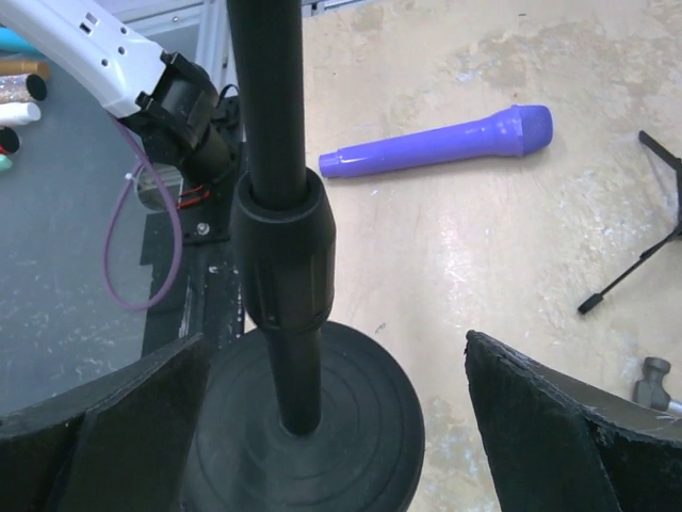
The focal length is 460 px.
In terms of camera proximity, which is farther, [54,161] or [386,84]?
[54,161]

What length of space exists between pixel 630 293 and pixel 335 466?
0.330m

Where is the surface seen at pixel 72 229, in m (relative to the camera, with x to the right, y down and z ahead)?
(-0.334, -0.032, 0.573)

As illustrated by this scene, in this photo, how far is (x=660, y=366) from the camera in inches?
13.97

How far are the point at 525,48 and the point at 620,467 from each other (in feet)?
1.806

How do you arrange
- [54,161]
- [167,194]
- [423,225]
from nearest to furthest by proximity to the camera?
[423,225], [167,194], [54,161]

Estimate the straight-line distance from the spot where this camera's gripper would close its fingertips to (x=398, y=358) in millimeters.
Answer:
289

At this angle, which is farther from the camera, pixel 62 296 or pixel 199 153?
pixel 62 296

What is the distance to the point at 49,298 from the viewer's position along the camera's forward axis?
1.776ft

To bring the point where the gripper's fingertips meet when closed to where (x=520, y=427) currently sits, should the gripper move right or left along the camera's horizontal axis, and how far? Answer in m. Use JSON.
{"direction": "right", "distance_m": 0.042}

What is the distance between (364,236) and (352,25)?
0.993 feet

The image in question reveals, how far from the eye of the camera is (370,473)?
7.61 inches

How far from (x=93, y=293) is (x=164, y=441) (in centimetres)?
48.4

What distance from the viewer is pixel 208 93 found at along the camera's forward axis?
0.452 metres

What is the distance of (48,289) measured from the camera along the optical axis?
546 mm

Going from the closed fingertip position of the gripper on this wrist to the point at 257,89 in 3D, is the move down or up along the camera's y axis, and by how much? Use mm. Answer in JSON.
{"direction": "up", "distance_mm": 56}

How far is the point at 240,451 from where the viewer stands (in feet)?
0.614

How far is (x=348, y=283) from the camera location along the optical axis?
46.4 cm

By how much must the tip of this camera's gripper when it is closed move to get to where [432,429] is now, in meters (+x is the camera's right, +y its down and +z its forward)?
(0.080, 0.121, 0.247)

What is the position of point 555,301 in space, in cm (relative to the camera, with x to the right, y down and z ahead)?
(19.1, 4.0, 40.9)

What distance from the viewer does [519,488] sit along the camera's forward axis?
10.3 centimetres

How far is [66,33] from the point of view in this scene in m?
0.360

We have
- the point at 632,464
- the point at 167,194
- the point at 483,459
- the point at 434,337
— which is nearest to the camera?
the point at 632,464

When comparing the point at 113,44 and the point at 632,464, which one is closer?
the point at 632,464

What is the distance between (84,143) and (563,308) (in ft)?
2.041

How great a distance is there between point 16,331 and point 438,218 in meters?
0.499

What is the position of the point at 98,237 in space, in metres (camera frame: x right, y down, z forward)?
(-0.294, -0.023, 0.559)
